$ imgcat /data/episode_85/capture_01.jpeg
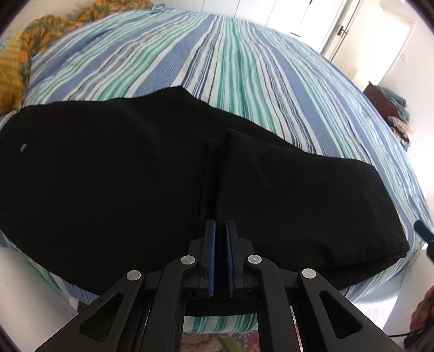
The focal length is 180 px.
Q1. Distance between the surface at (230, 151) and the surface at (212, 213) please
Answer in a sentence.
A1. My estimate is 2.7 in.

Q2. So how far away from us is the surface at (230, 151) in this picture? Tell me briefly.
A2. Looks like 6.9 in.

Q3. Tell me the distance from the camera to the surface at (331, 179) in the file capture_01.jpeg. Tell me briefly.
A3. Roughly 7.9 in from the viewpoint.

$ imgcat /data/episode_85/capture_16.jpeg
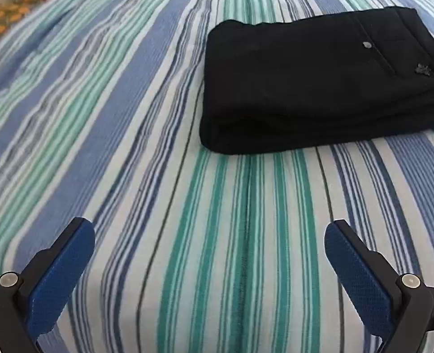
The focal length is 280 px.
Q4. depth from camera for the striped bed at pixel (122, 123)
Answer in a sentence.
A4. I'd say 11.8 in.

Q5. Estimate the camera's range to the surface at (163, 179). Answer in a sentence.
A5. Its depth is about 9.3 in.

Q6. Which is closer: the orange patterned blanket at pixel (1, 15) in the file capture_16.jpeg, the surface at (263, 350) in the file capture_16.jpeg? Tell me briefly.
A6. Going with the surface at (263, 350) in the file capture_16.jpeg.

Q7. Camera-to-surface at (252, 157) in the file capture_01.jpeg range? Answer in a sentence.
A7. That's 7.0 in.

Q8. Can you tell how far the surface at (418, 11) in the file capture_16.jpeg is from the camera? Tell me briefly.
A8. Estimated at 14.9 in.

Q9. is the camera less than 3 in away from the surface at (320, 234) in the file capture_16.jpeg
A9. No.

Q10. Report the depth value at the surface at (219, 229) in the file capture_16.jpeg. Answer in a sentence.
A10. That's 7.7 in.

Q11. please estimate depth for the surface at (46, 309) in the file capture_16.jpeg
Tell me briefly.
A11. Estimated at 2.6 in.

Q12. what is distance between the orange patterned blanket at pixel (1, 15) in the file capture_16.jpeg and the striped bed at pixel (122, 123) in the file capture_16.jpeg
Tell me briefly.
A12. ~26.7 in

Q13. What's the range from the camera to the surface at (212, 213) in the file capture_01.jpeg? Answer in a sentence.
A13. I'd estimate 5.6 in.

